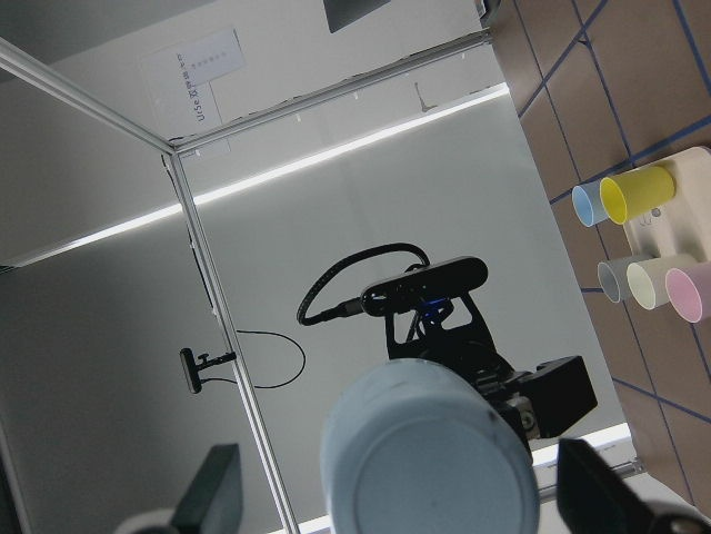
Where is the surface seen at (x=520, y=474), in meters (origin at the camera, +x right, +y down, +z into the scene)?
(0.044, 0.056, 0.140)

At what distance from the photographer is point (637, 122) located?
2.692 feet

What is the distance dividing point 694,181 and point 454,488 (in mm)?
755

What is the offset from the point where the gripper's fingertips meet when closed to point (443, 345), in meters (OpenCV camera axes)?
(0.043, -0.008, 0.168)

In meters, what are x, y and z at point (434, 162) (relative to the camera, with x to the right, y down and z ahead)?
(0.378, -0.510, 2.536)

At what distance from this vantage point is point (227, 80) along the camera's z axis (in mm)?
2704

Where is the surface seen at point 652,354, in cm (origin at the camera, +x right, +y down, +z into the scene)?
(59.5, 17.6, 104.1)

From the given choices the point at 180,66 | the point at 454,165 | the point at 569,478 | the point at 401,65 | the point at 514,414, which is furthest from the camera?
the point at 180,66

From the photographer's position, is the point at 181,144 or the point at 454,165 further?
the point at 454,165

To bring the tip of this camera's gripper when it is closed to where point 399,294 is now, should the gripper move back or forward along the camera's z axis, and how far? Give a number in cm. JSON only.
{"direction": "forward", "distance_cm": 19.1}

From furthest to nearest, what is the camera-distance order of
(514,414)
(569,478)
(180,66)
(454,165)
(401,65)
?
1. (180,66)
2. (454,165)
3. (401,65)
4. (514,414)
5. (569,478)

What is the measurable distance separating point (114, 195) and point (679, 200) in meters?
2.584

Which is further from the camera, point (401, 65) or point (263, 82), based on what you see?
point (263, 82)

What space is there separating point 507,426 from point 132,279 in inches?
109.30

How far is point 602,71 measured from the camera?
0.871 metres

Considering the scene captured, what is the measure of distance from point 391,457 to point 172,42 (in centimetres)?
304.0

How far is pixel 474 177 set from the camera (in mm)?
2520

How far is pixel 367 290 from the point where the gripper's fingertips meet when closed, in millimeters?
199

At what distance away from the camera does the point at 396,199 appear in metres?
2.556

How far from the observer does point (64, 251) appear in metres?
2.686

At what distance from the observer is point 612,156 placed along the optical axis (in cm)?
93.8

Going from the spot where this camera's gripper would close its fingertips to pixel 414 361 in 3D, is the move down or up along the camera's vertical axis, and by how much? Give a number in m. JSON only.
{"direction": "up", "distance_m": 0.023}

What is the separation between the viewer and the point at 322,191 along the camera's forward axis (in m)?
2.592

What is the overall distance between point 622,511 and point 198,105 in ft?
9.521

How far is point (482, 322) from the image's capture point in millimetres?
338

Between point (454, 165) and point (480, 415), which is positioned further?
point (454, 165)

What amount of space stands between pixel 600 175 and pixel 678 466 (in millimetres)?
646
